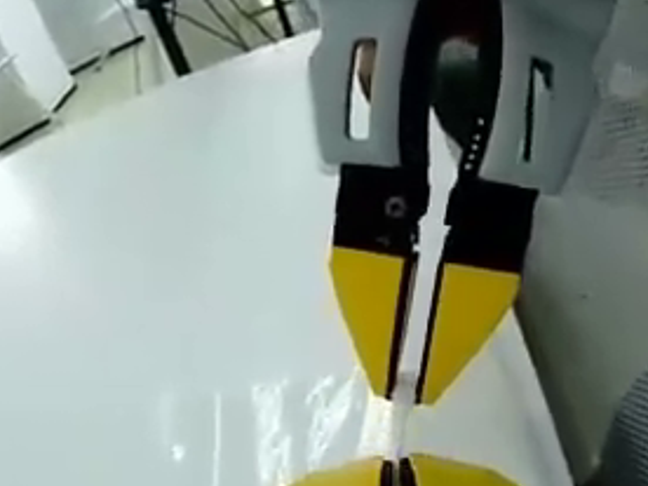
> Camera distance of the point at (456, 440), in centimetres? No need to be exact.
It's roughly 23 centimetres from the lens.
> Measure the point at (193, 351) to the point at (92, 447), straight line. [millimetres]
Around 105 millimetres, point to point.
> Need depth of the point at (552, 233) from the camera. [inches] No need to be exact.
11 inches, roughly.
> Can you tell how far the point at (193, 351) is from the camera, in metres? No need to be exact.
Approximately 0.33 metres.
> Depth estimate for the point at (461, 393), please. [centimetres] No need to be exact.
Close to 25 centimetres.
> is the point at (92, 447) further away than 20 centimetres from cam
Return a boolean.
true
